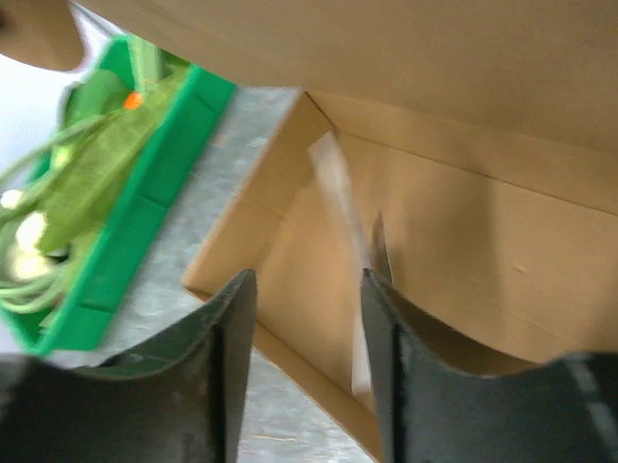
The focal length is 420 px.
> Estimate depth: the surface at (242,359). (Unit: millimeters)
Roughly 123 mm.
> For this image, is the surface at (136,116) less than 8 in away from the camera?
Nope.
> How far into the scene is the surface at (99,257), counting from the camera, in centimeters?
Approximately 40.7 cm.
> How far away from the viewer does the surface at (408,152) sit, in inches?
12.9 in.
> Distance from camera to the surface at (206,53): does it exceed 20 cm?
Yep.
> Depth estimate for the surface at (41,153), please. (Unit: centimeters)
The depth is 48.3 cm.
